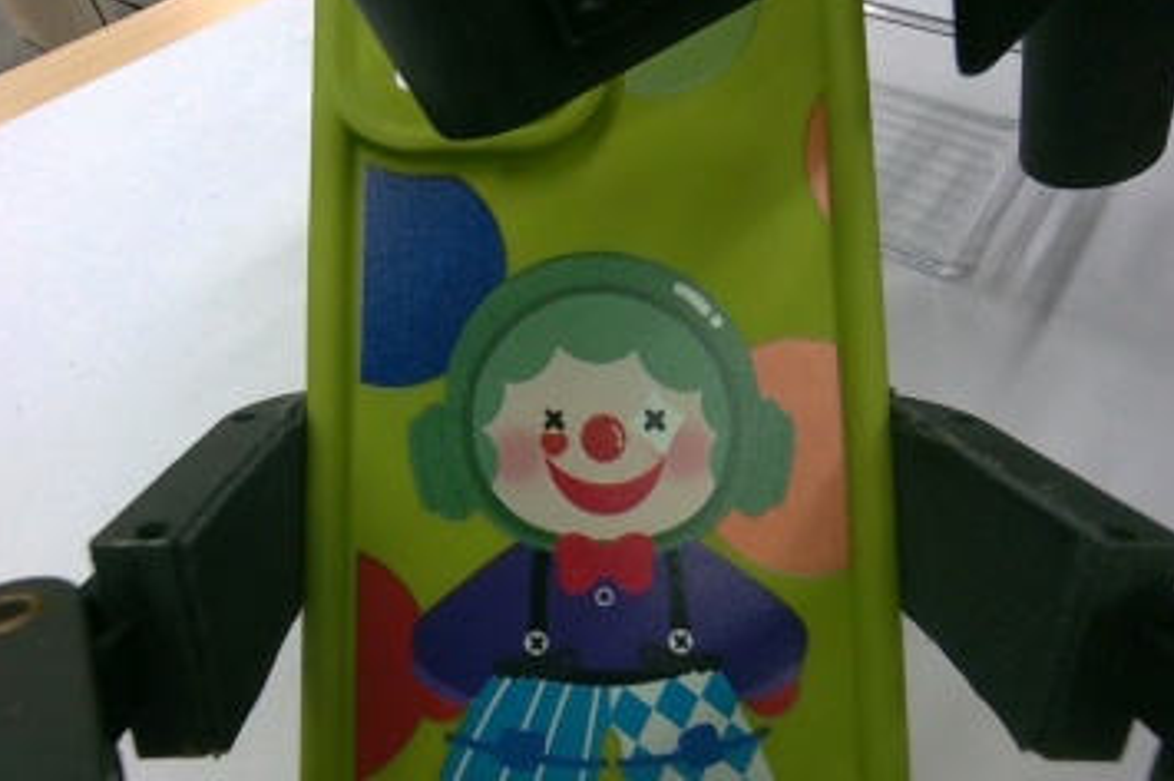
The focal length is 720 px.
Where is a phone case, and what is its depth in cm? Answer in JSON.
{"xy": [603, 580], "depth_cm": 8.3}
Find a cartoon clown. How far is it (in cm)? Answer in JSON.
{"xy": [606, 646], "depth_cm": 8.2}
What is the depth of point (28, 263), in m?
0.257
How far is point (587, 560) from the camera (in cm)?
8.3
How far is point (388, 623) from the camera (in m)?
0.083
